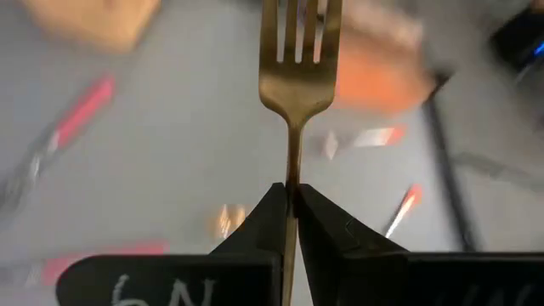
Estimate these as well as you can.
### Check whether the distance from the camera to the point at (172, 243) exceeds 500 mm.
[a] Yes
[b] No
b

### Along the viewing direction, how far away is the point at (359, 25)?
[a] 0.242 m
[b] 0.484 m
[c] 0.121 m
b

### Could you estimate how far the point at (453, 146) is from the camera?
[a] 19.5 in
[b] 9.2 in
a

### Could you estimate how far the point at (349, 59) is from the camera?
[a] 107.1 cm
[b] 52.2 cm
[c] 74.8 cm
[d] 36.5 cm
b

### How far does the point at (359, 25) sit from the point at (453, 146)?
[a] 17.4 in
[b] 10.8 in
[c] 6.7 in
b

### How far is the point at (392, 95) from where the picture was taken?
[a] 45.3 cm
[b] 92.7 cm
a

